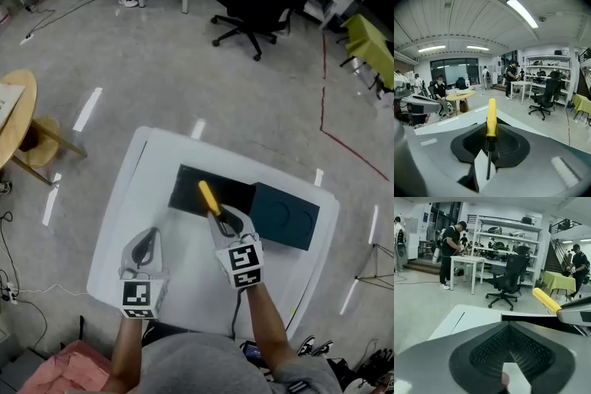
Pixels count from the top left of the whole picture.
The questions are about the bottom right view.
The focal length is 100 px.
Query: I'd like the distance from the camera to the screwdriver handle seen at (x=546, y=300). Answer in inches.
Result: 7.6 inches.
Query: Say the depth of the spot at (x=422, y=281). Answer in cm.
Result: I'd estimate 252.7 centimeters.
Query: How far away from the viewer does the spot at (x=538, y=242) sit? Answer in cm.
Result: It's roughly 243.2 centimeters from the lens.
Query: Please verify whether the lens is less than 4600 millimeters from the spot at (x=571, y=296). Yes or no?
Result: yes
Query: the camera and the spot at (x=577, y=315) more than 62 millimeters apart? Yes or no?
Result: yes
